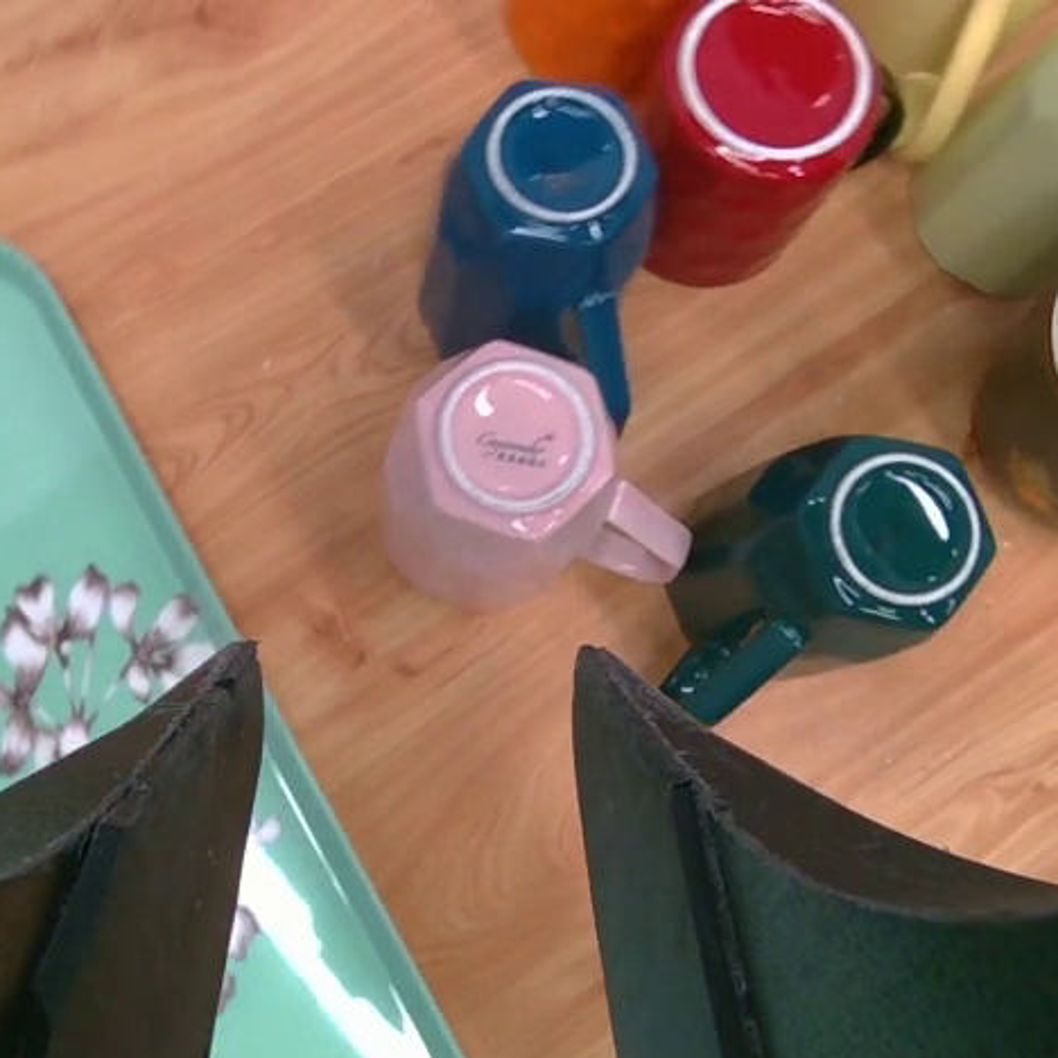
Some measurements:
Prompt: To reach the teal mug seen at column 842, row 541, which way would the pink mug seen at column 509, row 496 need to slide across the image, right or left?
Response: Right

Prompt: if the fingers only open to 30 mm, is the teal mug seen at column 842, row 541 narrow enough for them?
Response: No

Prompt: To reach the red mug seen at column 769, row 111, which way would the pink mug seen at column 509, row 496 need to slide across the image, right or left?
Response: Right

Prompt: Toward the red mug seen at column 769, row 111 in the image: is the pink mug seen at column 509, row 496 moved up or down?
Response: Up

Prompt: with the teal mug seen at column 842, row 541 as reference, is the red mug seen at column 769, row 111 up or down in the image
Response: Up

